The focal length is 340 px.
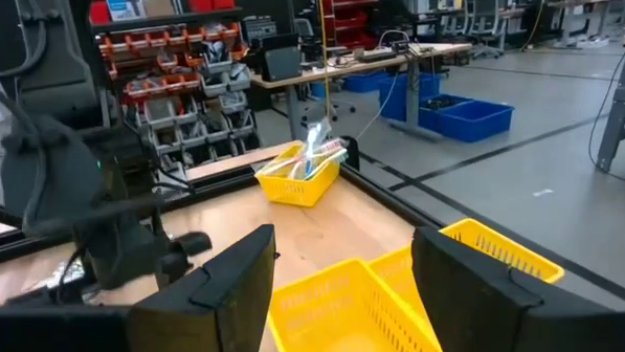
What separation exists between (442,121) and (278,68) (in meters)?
1.604

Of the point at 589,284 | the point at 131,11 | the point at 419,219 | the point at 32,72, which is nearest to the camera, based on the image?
the point at 32,72

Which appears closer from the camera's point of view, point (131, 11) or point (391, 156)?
point (131, 11)

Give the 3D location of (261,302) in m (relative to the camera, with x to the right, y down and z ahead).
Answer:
(-0.013, 0.032, 0.085)

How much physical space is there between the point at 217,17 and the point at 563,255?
2.234 m

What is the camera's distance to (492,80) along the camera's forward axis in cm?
462.6

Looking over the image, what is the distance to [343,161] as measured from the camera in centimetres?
68.1

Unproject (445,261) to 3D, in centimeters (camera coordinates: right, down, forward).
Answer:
(3.2, 2.1, 8.3)

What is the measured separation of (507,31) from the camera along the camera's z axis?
19.519ft

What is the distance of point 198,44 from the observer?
6.740ft

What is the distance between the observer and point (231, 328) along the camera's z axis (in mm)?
65

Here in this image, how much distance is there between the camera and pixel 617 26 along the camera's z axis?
5695 mm

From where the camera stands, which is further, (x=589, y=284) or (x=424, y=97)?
(x=424, y=97)

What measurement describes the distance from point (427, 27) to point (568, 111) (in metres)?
2.564

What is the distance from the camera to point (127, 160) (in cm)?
55.1

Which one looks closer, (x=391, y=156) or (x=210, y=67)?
(x=210, y=67)

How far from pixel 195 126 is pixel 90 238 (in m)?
2.005

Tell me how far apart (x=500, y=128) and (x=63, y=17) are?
3.293 metres

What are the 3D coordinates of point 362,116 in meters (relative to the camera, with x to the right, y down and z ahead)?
(0.562, -0.663, 3.824)

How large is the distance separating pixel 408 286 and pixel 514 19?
23.305ft

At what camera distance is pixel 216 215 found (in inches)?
23.28

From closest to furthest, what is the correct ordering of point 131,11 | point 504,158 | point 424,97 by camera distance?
point 131,11
point 504,158
point 424,97

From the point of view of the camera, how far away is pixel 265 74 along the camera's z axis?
2.187 metres
